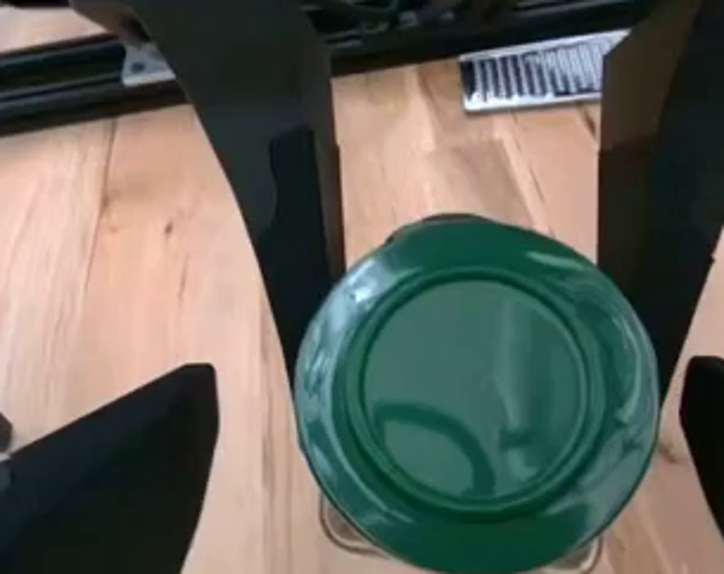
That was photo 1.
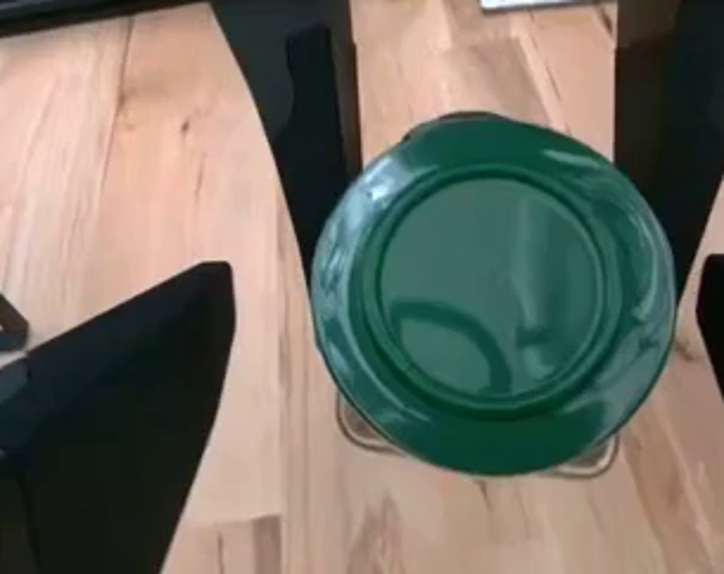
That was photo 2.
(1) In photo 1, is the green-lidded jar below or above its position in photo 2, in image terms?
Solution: below
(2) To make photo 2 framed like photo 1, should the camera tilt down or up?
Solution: up
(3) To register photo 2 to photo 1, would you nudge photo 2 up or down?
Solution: down
